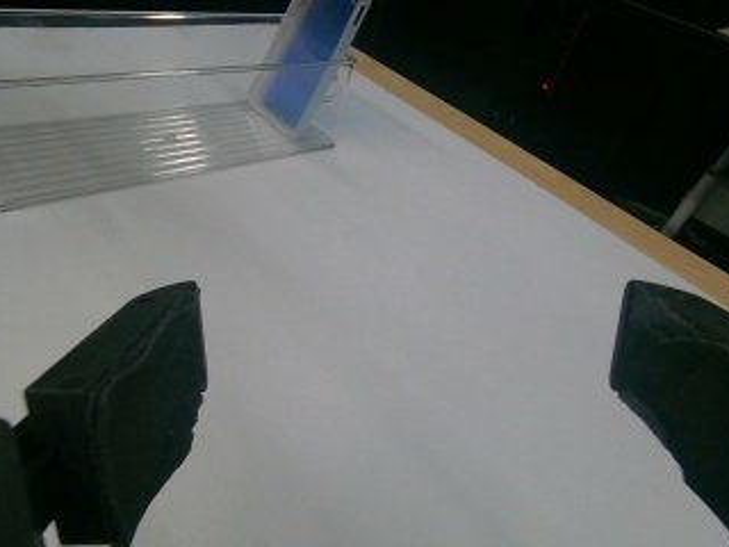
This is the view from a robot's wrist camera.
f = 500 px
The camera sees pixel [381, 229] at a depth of 342 mm.
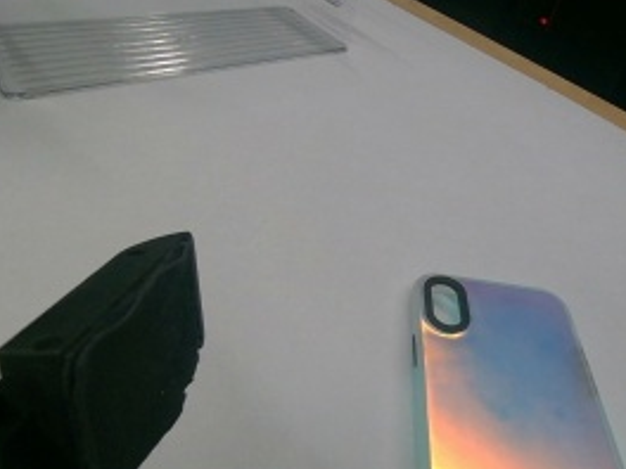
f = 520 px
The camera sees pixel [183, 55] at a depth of 370 mm.
